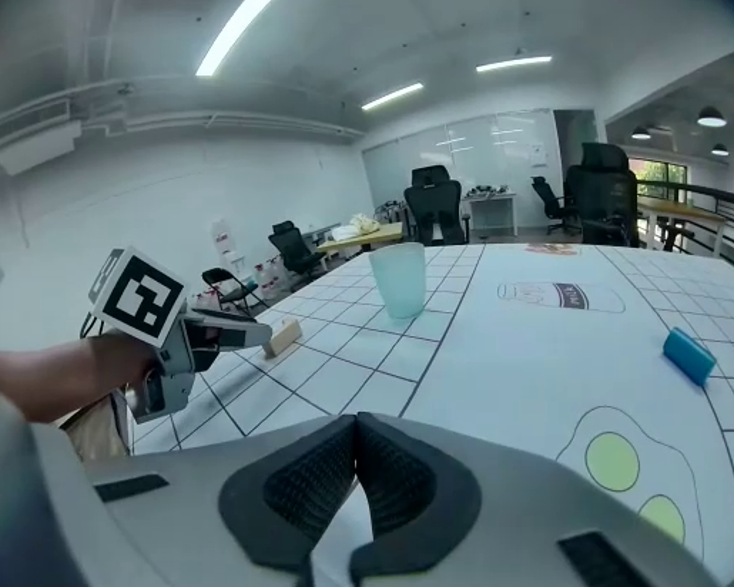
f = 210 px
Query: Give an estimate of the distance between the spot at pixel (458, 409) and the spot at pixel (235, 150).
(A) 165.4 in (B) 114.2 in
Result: A
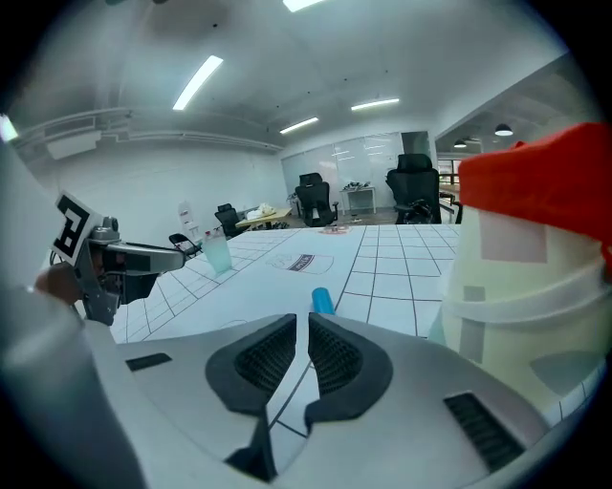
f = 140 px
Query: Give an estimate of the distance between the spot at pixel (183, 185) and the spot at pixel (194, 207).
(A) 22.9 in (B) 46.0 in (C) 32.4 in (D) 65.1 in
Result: A
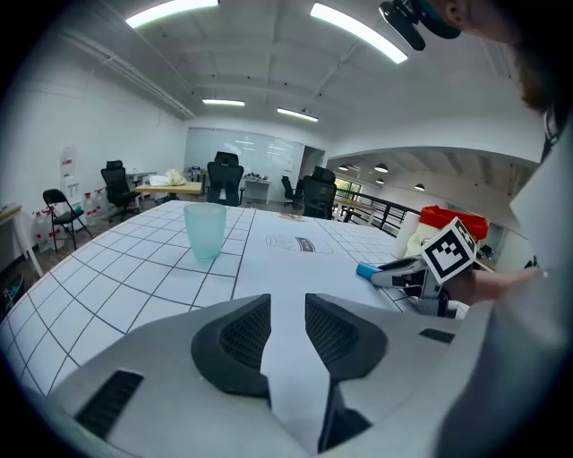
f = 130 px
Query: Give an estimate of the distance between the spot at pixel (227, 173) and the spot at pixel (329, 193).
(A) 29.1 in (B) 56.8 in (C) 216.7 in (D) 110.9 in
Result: B
